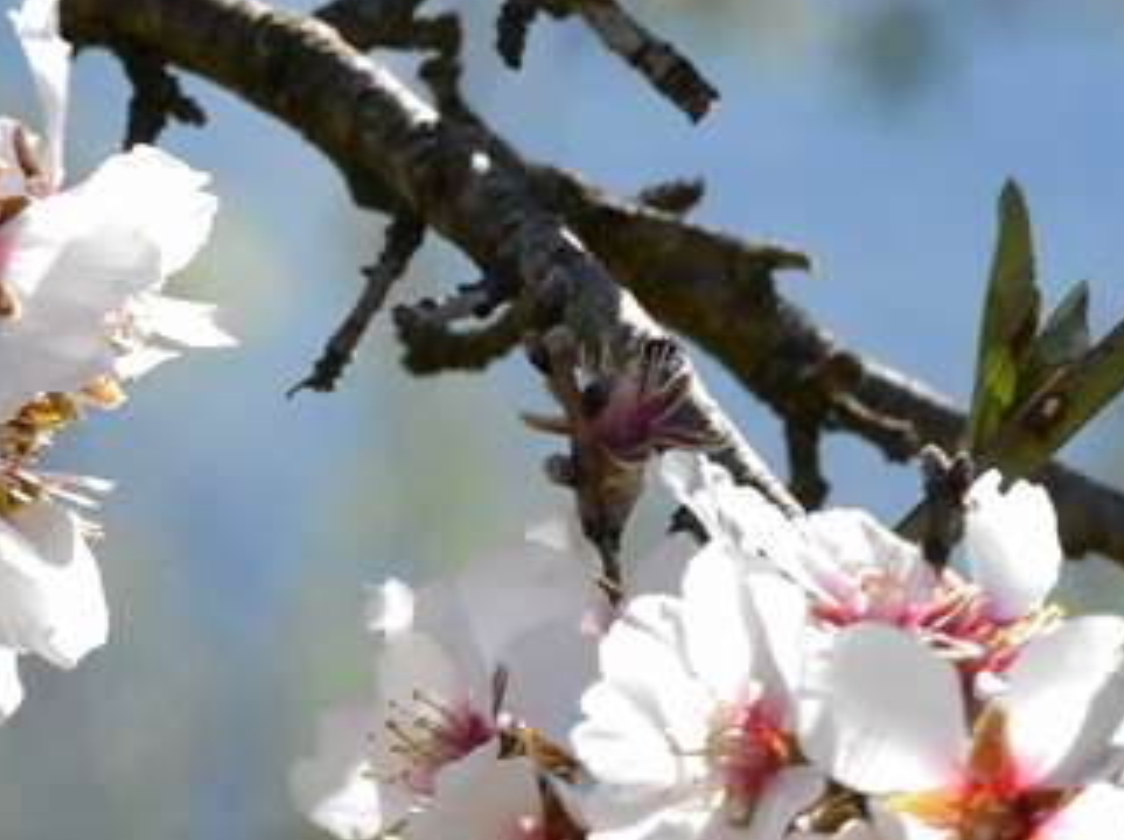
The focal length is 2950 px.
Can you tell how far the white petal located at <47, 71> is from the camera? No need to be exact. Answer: 26 cm
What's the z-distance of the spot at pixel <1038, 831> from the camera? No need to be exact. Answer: 22 cm
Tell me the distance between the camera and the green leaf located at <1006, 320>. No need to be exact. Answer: 25 cm
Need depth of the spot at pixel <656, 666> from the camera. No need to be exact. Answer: 22 cm
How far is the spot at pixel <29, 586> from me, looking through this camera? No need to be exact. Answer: 25 cm
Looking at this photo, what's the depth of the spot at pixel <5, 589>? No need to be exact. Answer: 25 cm
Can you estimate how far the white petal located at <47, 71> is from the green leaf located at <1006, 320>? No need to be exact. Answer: 9 cm
